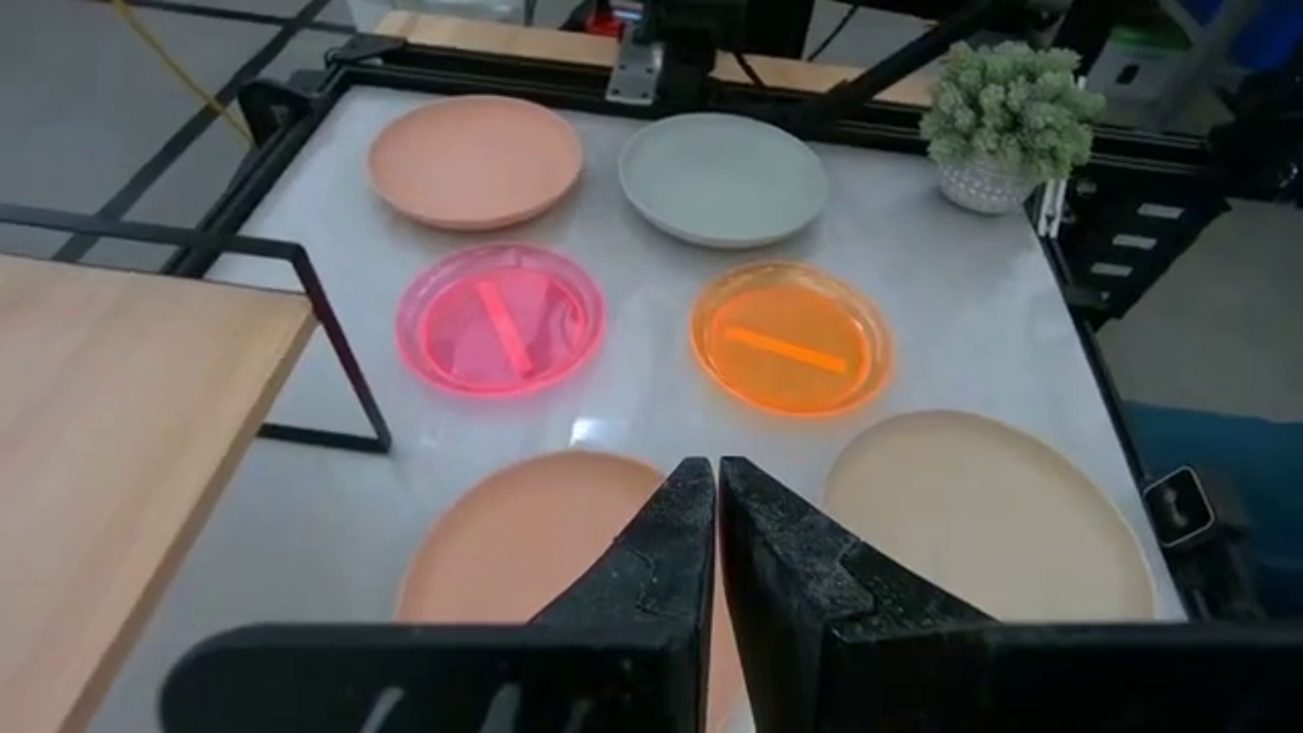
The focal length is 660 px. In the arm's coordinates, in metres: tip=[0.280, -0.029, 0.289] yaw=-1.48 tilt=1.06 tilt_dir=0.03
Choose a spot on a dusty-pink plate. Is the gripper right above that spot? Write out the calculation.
Dusty-pink plate: pixel (534, 534)
Going straight down, the gripper lands: below the picture
Offset right in the picture ≈ -0.058 m
Offset up in the picture ≈ 0.132 m
Picture right, in the arm's axes = (cos(yaw), sin(yaw)) = (cos(-1.48), sin(-1.48)) = (0.091, -0.996)
Picture up, in the arm's axes = (-sin(yaw), cos(yaw)) = (0.996, 0.091)
Move = offset right × picture right + offset up × picture up = -0.058 × (0.091, -0.996) + 0.132 × (0.996, 0.091) = (0.126, 0.070) m
Goal = tip + move = (0.280, -0.029) + (0.126, 0.070) = (0.406, 0.041) m
Distance to move = √(0.126² + 0.070²) = 0.144 m
Lined up (within 0.02 m)? 0.144 ≥ 0.02, so no
